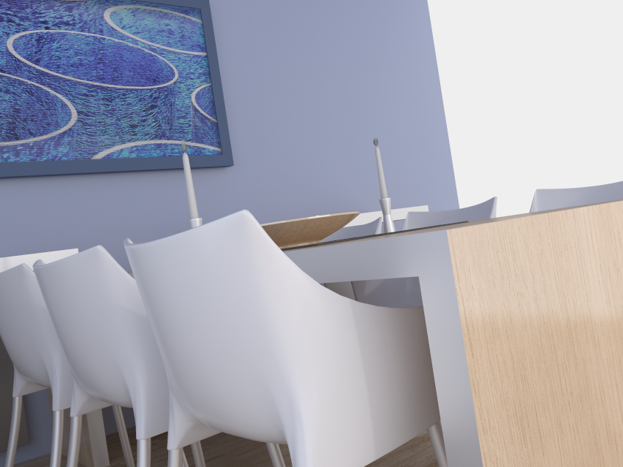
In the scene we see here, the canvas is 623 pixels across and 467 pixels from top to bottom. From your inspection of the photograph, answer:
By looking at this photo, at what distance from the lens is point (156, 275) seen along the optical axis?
3.52 feet

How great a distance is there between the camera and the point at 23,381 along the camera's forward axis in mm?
2165

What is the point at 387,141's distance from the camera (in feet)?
14.1

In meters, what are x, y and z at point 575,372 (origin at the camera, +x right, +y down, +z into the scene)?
(0.47, 0.25, 1.15)

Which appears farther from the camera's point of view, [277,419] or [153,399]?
[153,399]

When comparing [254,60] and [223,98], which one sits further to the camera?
[254,60]

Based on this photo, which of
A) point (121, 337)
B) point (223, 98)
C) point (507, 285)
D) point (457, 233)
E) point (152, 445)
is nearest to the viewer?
point (457, 233)

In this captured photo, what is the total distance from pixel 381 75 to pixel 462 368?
142 inches

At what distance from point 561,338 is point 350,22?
3.46 m

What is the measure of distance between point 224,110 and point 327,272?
7.95 feet

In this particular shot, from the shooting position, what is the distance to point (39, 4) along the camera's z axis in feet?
9.50

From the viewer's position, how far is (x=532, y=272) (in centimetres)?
110

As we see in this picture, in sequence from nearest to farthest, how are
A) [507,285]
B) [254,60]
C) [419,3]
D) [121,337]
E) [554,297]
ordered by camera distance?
[507,285] < [554,297] < [121,337] < [254,60] < [419,3]

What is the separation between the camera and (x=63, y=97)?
2.92m

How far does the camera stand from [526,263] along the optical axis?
42.8 inches

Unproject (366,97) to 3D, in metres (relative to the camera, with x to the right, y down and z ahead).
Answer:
(0.36, -0.89, 4.23)

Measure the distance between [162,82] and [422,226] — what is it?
1.52 meters

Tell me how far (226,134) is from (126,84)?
58cm

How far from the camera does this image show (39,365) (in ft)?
6.24

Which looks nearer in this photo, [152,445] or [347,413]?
[347,413]

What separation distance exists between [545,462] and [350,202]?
3042 millimetres

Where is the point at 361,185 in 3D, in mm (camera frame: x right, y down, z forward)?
(319, -307, 4121)

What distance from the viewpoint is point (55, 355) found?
186cm
